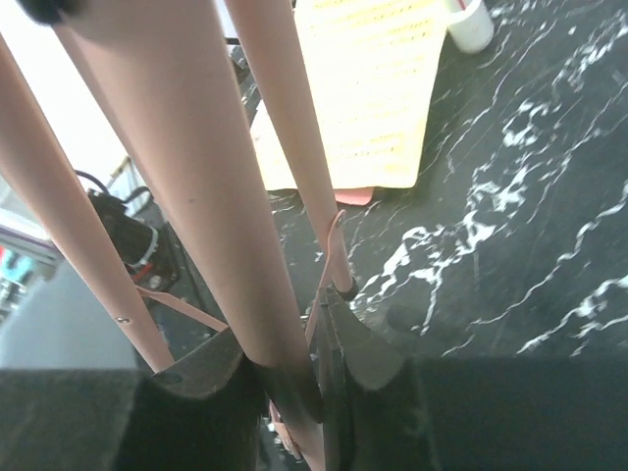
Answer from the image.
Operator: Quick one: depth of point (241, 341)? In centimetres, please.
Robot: About 8.4 cm.
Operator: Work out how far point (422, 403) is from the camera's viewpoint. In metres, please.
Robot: About 0.032 m.
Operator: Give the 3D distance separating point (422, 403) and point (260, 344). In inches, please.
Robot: About 2.2 in.
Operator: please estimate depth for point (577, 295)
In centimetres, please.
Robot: About 26.8 cm.
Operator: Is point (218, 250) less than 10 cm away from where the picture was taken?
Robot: Yes.
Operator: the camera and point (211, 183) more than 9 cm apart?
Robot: No.
